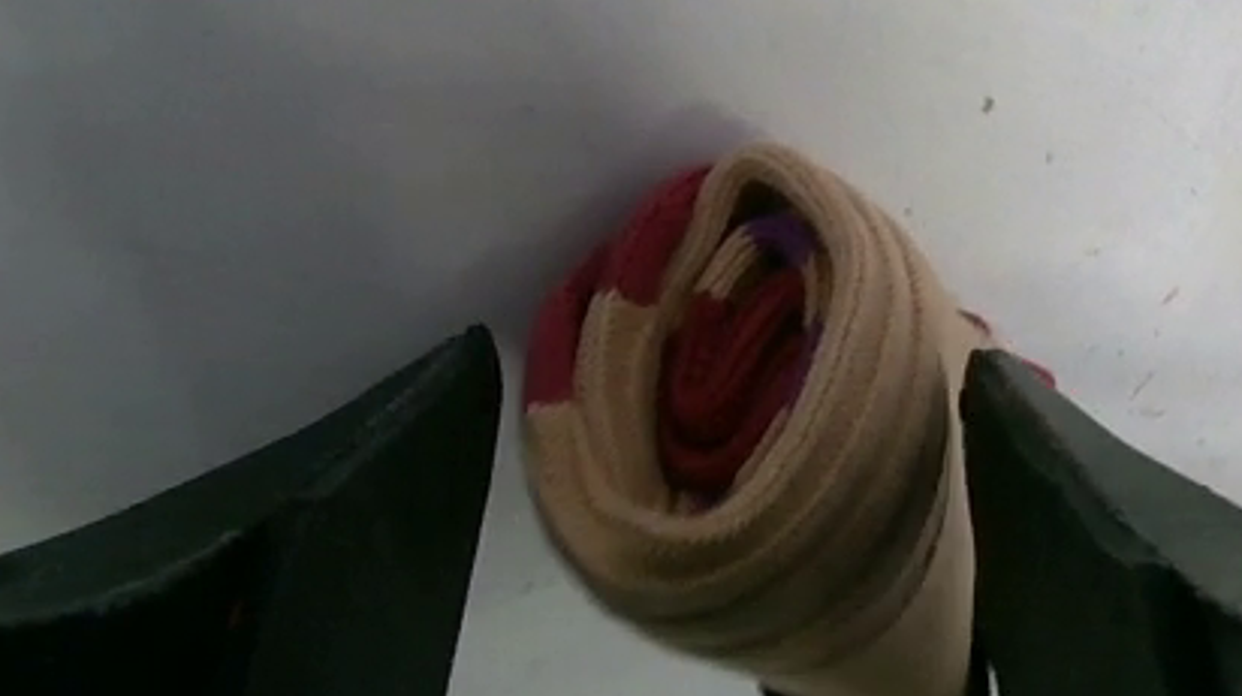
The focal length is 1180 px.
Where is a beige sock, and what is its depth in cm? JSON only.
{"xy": [758, 456], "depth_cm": 13.2}
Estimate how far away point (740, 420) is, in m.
0.14
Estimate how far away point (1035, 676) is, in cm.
10.9
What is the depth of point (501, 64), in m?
0.14
